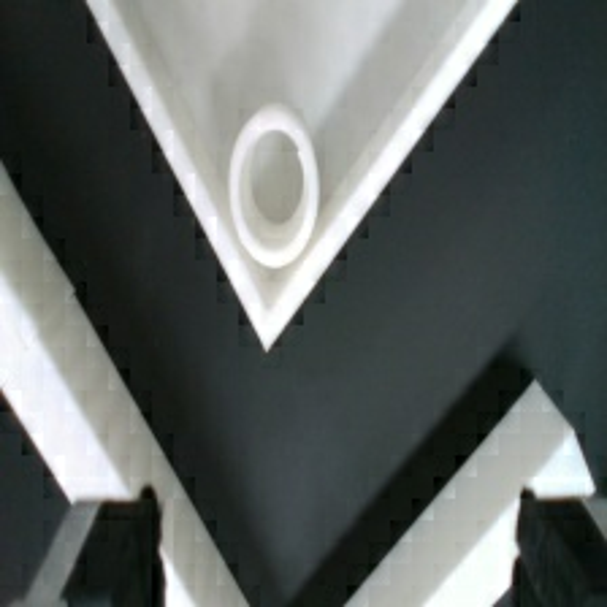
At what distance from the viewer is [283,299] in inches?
6.32

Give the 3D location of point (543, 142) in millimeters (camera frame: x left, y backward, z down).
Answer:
(-102, -187, -38)

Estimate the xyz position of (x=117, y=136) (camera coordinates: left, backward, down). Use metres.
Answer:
(0.079, -0.179, -0.038)

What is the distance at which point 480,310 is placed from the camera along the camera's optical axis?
198mm

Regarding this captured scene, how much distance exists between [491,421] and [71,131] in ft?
0.663

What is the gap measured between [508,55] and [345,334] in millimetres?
96

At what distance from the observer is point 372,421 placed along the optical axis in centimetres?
20.5

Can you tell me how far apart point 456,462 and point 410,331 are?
46 mm

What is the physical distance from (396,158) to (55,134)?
13.9 cm

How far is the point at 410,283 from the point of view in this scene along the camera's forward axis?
19.4 cm

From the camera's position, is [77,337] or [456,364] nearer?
[77,337]

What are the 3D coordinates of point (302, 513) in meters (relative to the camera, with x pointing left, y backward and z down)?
(0.003, -0.211, 0.059)

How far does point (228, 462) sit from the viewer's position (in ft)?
0.672

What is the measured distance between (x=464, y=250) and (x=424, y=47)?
0.176 ft

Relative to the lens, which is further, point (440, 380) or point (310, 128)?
point (440, 380)

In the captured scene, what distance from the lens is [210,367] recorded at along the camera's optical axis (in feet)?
0.646

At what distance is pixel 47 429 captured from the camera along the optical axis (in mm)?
169

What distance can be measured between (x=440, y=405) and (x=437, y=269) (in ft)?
0.124

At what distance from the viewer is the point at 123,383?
0.192 metres

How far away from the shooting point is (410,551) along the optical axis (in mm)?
206

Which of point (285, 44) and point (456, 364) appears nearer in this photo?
point (285, 44)
